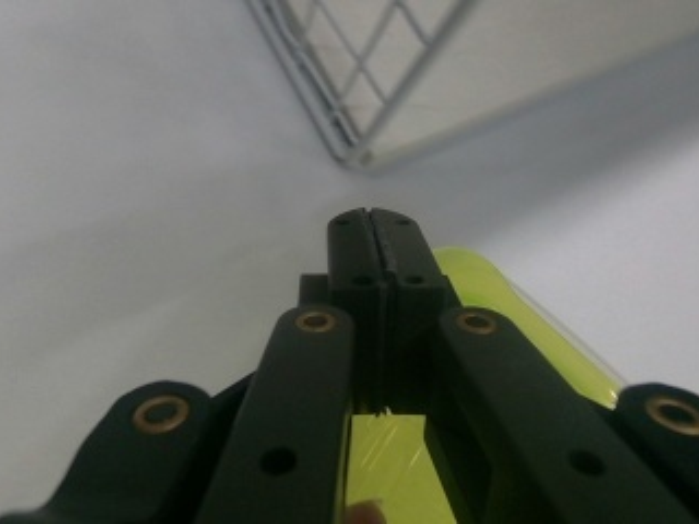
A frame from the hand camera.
Operator: what depth is the spot at 119,339 at
Robot: Looks like 5.2 inches.
Operator: what depth is the spot at 405,260 at
Robot: Looks like 3.7 inches.
Operator: what depth is the spot at 468,182 at
Robot: Looks like 7.2 inches.
Operator: what depth is the spot at 101,143 at
Robot: Looks like 5.6 inches.
Operator: what depth is the spot at 186,269 at
Robot: Looks like 5.6 inches.
